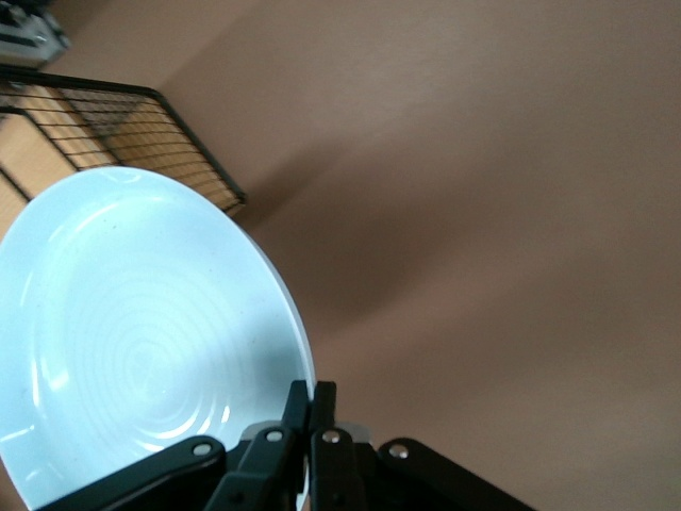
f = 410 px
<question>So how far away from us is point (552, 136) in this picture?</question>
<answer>approximately 413 mm</answer>
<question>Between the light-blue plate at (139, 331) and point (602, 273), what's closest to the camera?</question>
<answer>the light-blue plate at (139, 331)</answer>
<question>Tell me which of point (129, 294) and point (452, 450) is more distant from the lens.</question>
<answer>point (452, 450)</answer>
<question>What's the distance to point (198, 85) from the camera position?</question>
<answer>approximately 447 mm</answer>
